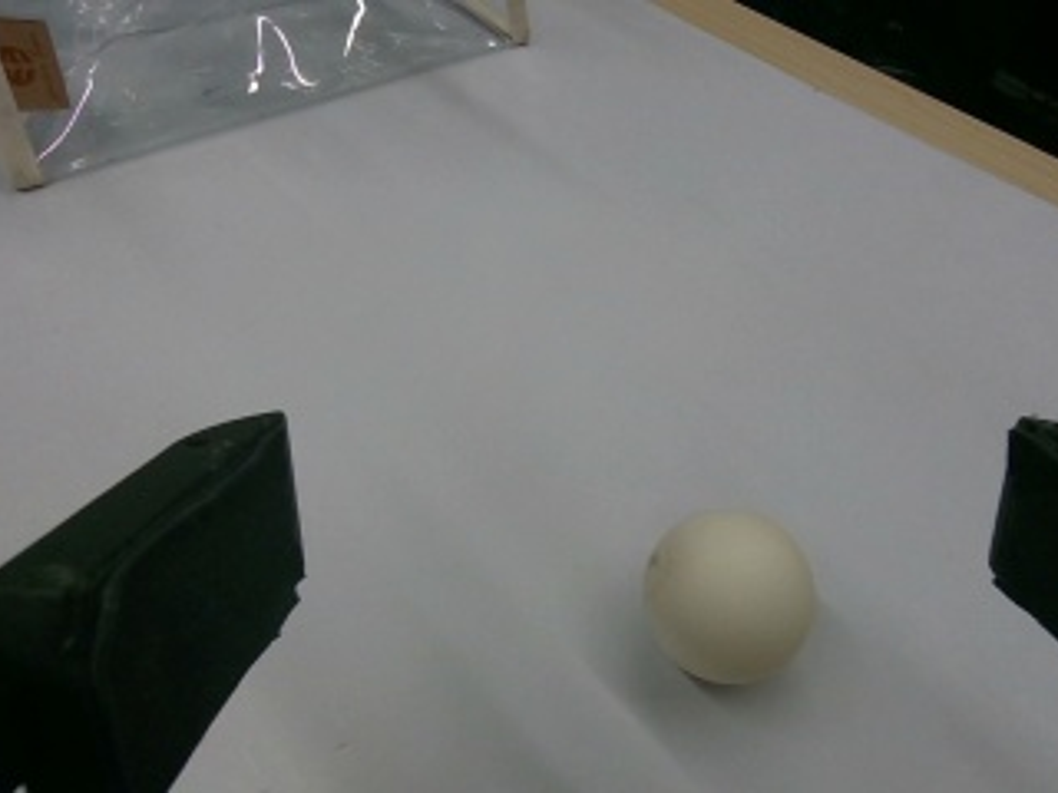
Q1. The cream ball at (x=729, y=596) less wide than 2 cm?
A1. No

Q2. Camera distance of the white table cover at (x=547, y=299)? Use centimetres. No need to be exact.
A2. About 26 cm from the camera.

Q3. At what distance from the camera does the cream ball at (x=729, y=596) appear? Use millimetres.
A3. Approximately 153 mm.

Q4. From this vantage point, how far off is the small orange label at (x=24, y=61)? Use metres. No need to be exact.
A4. Roughly 0.26 m from the viewpoint.

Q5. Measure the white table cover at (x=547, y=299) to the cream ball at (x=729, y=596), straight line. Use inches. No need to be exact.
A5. 5 in or so.

